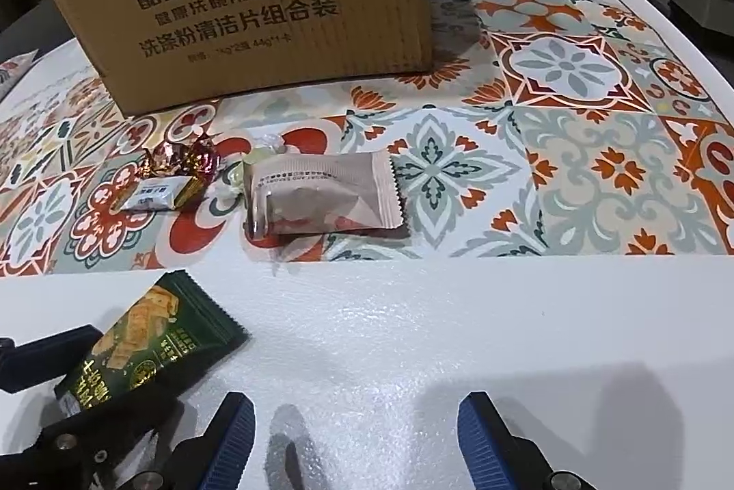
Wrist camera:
depth from camera for the pale pink packet at pixel (323, 202)
Measure in mm. A rough figure will do. Format: JSON
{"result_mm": 160}

What's your best estimate of how long the pale pink packet at pixel (323, 202) is? Measure in mm. A rough figure will do. Format: JSON
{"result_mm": 62}

Give the depth of the patterned cloth at pixel (590, 157) relative to the camera. Measure in mm. A rough figure will do. Format: JSON
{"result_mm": 174}

